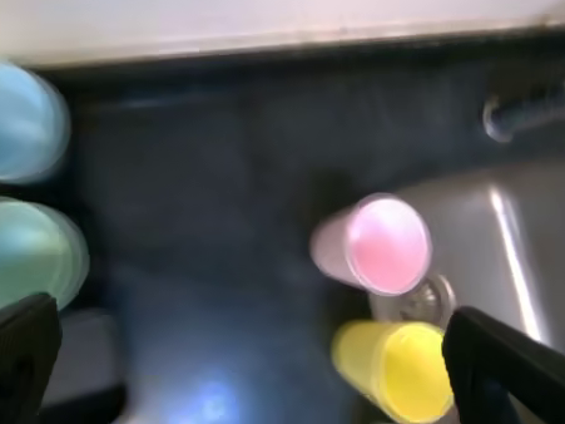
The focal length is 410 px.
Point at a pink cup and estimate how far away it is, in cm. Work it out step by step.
Position in the image: (371, 241)
Edges: (353, 285), (396, 198)
Size in the image = sqrt((396 - 353)^2 + (285 - 198)^2) = 97 px
True size ≈ 7.9 cm
Distance from the camera = focal length * true size / size in the image = 410 * 7.9 / 97 = 33.4 cm
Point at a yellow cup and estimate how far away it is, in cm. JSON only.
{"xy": [385, 354], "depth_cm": 32.7}
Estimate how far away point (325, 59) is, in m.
0.434
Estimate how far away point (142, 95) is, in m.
0.376
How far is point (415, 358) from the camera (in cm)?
32.7
